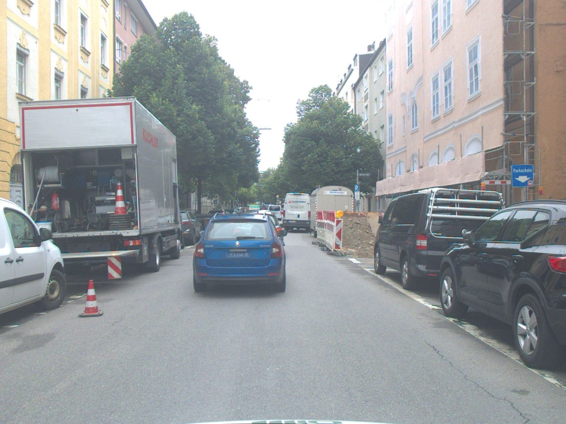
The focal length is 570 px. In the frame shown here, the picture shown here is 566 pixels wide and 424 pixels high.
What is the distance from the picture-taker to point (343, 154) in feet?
147

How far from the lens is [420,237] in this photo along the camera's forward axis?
36.5ft

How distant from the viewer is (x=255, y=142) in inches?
1704

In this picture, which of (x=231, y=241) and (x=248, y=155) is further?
(x=248, y=155)

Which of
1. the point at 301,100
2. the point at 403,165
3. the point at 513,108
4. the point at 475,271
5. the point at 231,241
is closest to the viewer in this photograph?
the point at 475,271

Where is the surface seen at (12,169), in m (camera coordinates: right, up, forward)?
(-10.35, 1.54, 21.55)

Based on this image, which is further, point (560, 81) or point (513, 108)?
point (513, 108)

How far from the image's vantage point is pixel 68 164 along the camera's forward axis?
13907 mm

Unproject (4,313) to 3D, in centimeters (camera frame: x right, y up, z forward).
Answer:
(-372, -130, 754)

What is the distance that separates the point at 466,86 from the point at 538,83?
375 cm

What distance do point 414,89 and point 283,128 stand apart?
1781 centimetres

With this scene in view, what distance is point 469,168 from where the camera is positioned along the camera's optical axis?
21486 millimetres

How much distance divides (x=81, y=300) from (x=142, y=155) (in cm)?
377

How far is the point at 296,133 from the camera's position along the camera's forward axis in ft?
152

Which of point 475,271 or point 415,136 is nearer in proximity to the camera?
point 475,271

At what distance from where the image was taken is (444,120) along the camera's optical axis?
2690 cm

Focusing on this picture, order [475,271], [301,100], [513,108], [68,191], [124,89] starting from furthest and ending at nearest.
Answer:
[301,100]
[124,89]
[513,108]
[68,191]
[475,271]

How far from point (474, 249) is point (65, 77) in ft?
79.5

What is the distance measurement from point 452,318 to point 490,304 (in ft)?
4.76

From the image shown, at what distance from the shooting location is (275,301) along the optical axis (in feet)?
31.9

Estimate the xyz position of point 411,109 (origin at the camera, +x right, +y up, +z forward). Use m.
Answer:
(7.32, 5.55, 32.61)

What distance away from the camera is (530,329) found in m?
5.97

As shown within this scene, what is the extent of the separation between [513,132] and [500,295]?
17.1 metres
